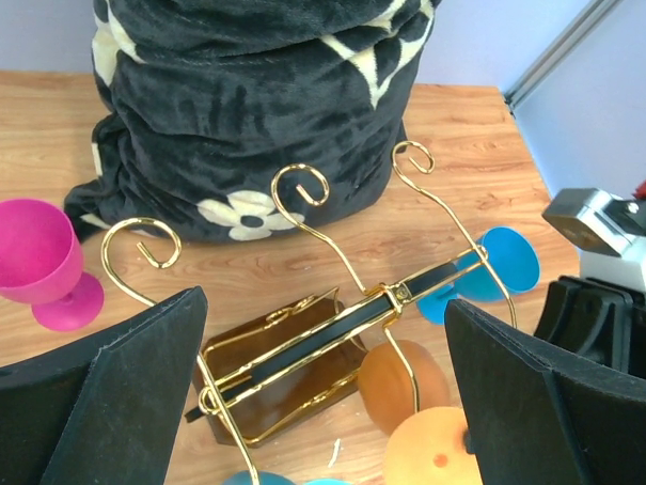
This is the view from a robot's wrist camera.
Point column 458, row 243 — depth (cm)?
69.2 centimetres
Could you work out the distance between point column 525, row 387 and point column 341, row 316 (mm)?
188 millimetres
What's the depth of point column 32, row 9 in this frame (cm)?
52.3 centimetres
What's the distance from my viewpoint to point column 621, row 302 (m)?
0.228 metres
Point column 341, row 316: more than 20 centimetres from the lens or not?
yes
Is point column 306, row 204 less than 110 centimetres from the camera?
yes
